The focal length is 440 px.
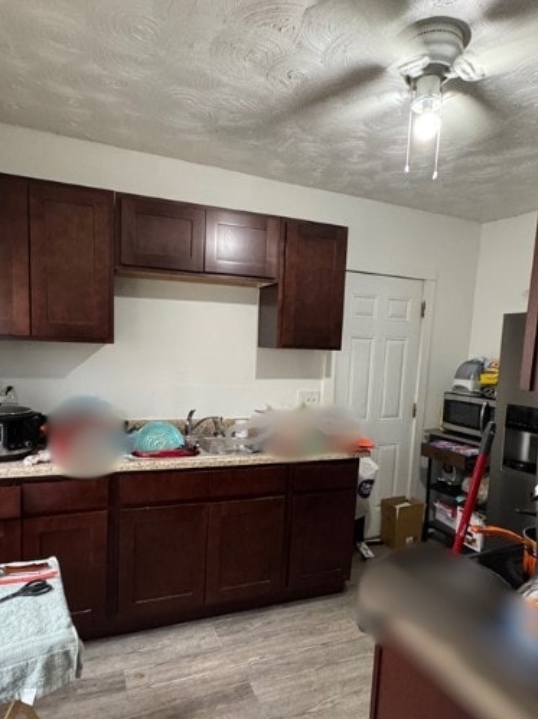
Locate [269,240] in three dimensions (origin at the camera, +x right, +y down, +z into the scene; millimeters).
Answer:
(-5, -666, 2559)

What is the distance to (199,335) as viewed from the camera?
274 cm

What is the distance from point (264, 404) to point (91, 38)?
2.05m

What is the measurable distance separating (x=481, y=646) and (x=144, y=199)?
231 cm

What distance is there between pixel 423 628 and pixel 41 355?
235cm

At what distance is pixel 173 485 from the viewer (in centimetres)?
210

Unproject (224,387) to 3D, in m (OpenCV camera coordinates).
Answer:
(-0.29, 0.20, 2.81)

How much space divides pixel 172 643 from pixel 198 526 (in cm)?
57

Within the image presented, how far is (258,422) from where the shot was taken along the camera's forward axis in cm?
261

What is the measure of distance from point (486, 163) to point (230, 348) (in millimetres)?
1767

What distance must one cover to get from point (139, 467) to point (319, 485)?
1.00m

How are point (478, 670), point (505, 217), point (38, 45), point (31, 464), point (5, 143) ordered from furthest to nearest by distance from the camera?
point (505, 217)
point (5, 143)
point (31, 464)
point (38, 45)
point (478, 670)

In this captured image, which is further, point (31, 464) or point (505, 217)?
point (505, 217)

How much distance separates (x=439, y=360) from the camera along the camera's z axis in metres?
3.50

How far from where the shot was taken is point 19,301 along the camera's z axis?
2.06m

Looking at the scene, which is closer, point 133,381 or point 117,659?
point 117,659

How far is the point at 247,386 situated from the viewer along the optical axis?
2880mm

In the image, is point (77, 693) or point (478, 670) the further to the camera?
point (77, 693)

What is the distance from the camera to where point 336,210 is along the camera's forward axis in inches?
122

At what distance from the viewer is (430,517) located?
3.17 metres

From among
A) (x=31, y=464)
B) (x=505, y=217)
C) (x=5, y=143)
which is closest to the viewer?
(x=31, y=464)

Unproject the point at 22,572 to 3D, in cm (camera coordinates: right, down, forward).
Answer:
(-80, 70, 135)

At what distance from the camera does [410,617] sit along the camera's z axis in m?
0.59
